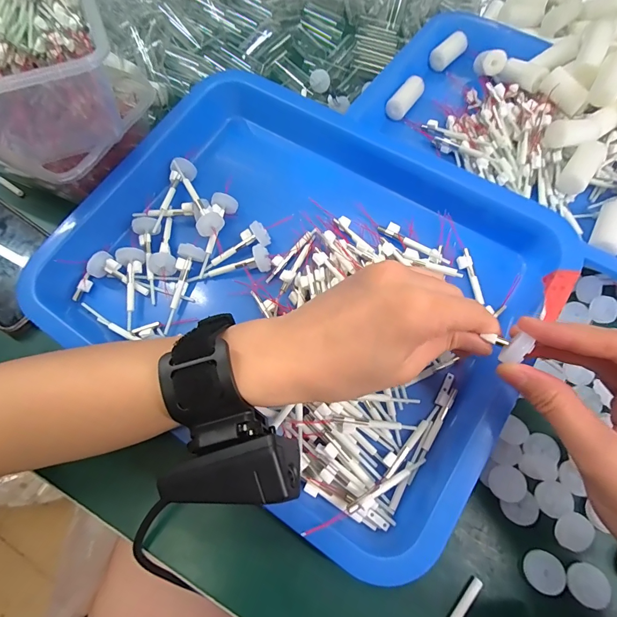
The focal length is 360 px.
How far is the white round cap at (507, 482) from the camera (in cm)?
22.4
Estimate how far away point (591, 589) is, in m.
0.207
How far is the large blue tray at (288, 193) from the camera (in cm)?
27.0
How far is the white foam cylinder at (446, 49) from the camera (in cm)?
36.2
